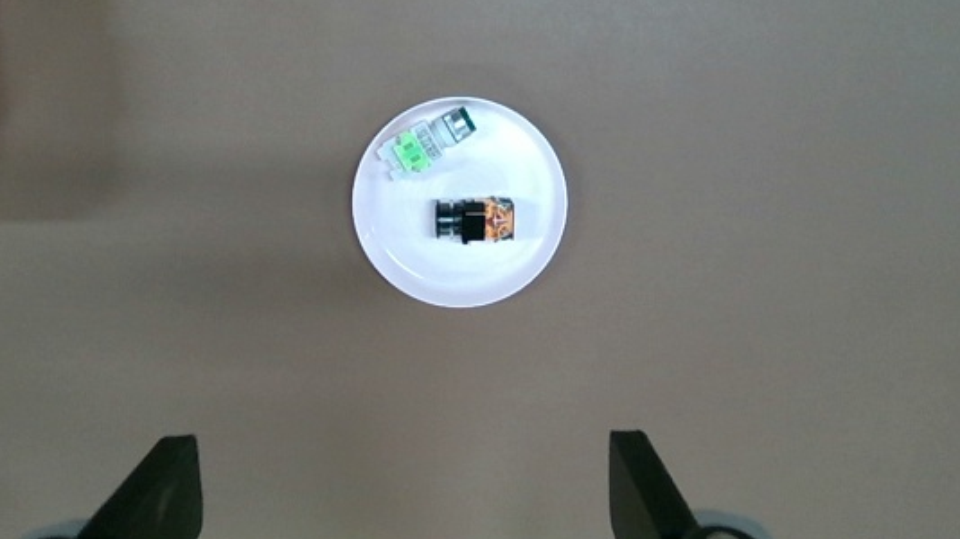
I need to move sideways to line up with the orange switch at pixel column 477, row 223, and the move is 3.8 cm right.
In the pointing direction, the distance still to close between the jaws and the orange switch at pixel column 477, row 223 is 42.6 cm.
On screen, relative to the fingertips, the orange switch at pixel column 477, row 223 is higher.
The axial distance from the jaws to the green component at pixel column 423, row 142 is 42.3 cm.
